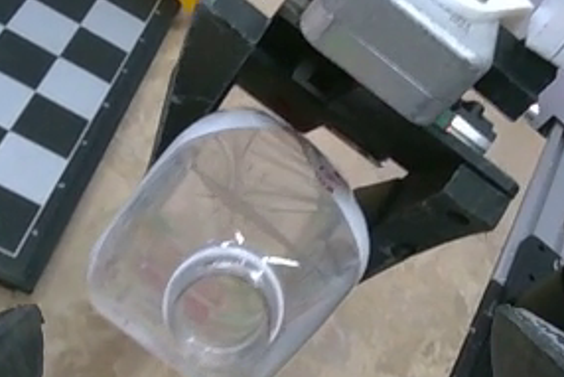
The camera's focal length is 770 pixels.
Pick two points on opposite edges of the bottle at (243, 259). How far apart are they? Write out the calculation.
True span: about 7.1 cm
Edges: (145, 177), (321, 324)
Span in the image = sqrt((321 - 145)^2 + (324 - 177)^2) = 229 px
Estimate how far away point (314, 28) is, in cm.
18.3
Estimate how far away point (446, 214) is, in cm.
24.5
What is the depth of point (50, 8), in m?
0.49
